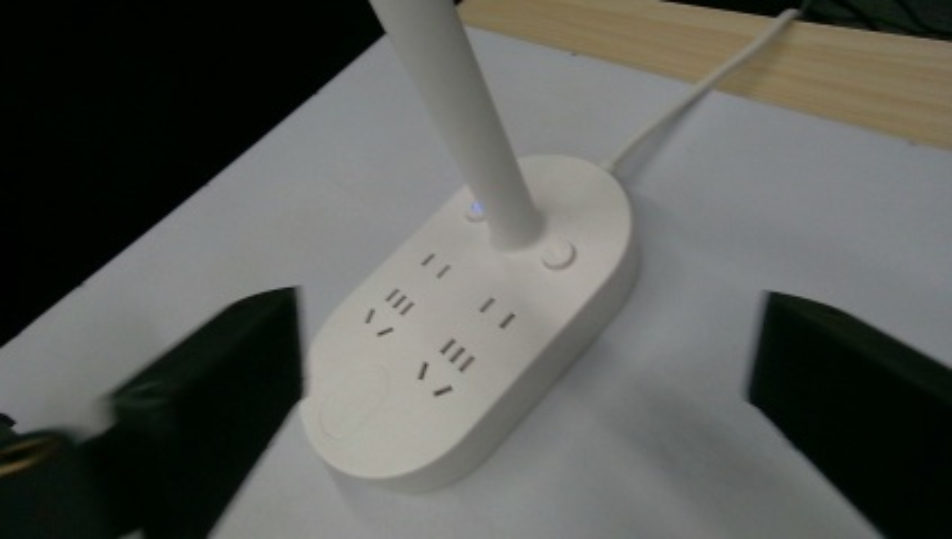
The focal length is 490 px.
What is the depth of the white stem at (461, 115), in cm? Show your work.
True size ≈ 2.0 cm
Edge pixels: (438, 128), (490, 101)
Apparent size = √((490 - 438)² + (128 - 101)²) = 59 px
Depth = focal length × true size / apparent size = 490 × 2.0 / 59 = 16.6 cm
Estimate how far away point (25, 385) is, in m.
0.362
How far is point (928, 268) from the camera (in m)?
0.183
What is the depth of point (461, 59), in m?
0.152
